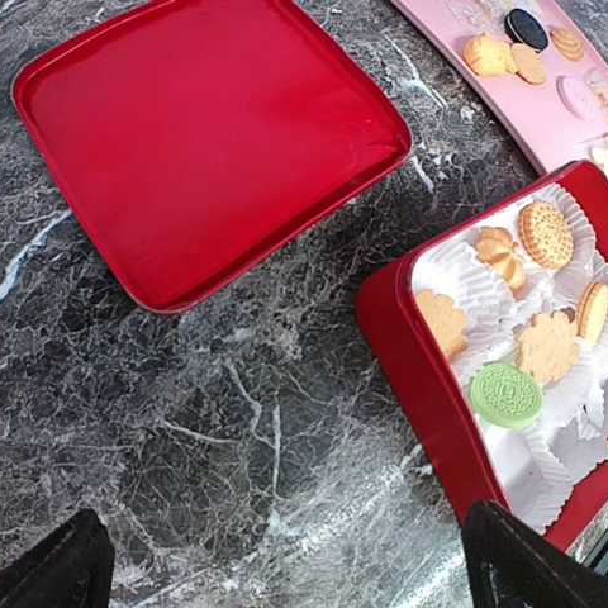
**If the arm slides the red lid to the right in the image, does that move it toward or away from the black cookie?**
Toward.

**Suppose the red lid gets carried past the black cookie to its far side. Would it go right or left across the image?**
Right.

**Were the photo printed and hung upside down on a wall, which of the red lid or the black cookie would be seen nearer the ceiling?**
The red lid.

**If a banner gradually covered the image from the bottom up, which of the red lid or the black cookie would be hidden first?**
The red lid.

